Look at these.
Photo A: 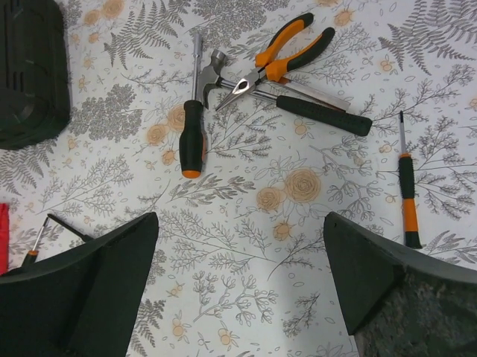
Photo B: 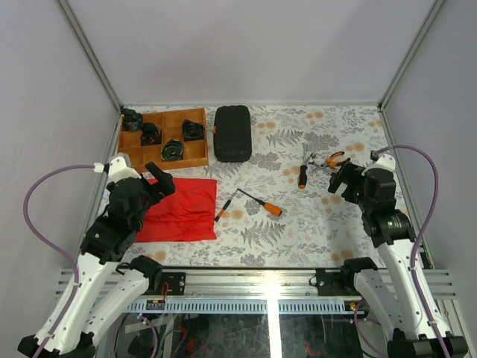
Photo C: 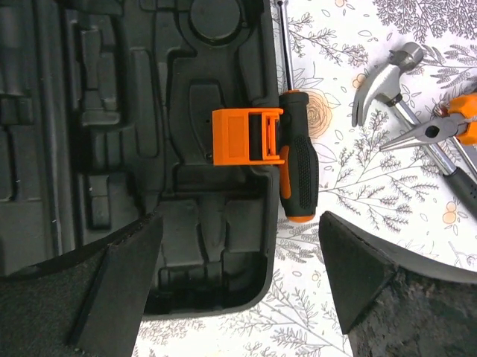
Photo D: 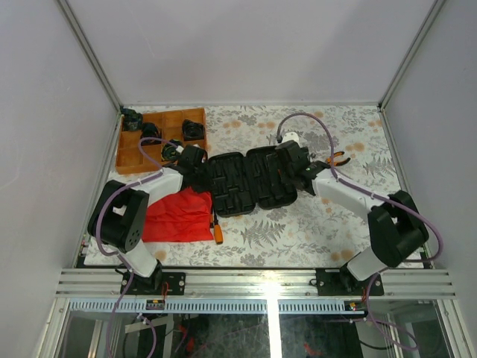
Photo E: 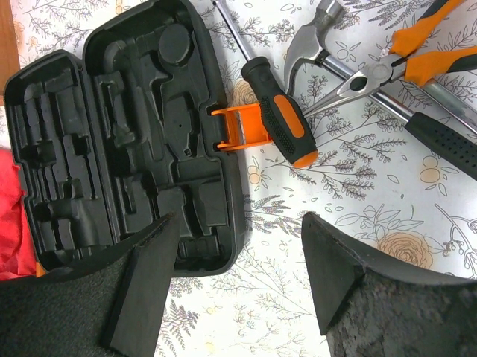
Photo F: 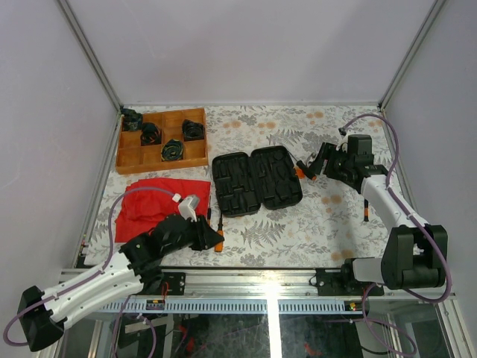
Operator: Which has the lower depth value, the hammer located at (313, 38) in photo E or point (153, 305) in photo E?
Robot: Point (153, 305) in photo E is the nearer one.
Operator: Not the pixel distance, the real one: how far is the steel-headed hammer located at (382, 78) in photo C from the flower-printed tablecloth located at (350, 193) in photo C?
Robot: Best guess: 9.4 cm.
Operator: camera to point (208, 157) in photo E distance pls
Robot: Roughly 24.5 cm from the viewpoint.
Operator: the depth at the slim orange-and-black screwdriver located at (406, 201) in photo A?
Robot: It's roughly 28.8 cm from the lens.
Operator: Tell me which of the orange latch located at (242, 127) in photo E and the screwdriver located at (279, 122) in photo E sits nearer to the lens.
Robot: the screwdriver
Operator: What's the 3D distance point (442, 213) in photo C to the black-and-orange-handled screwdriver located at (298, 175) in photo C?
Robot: Roughly 14.9 cm.
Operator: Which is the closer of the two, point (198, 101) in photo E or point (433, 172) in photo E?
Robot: Point (433, 172) in photo E is nearer.
